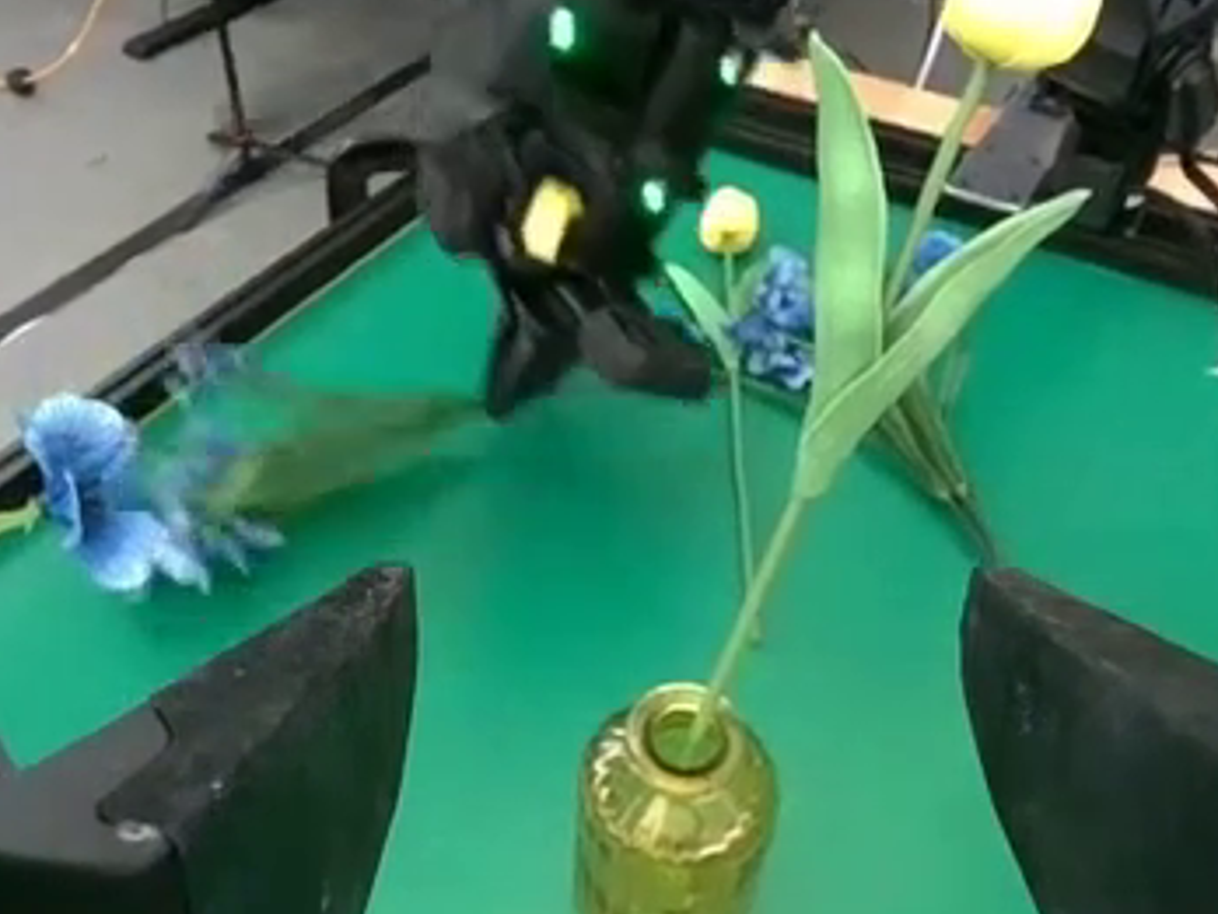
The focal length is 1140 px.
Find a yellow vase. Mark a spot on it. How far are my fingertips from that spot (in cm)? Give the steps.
Where the fingertips would meet: at (658, 621), depth ≈ 11.0 cm
Yellow vase: at (677, 793), depth ≈ 32.6 cm
Forward = object depth - fingertip depth = 32.6 - 11.0 = 21.6 cm
Right of the fingertips ≈ 2.5 cm
Down from the fingertips ≈ 8.7 cm
Straight-line distance = √(forward² + right² + down²) = √(21.6² + 2.5² + 8.7²) = 23.4 cm
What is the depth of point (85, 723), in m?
0.440
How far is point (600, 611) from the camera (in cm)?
48.4
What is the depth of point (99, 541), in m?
0.204
